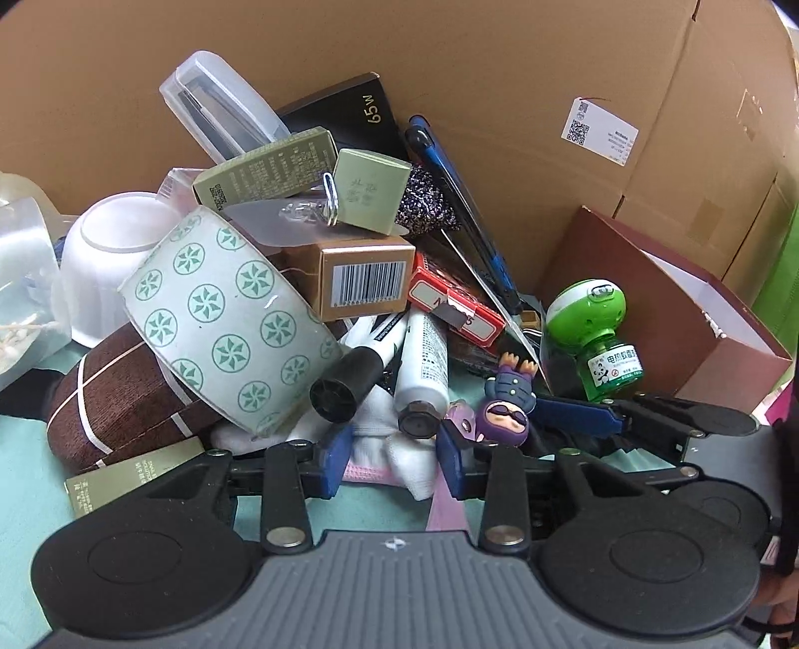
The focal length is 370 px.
How long is the brown box seen at 350,278, as best you can tell?
Answer:
36 millimeters
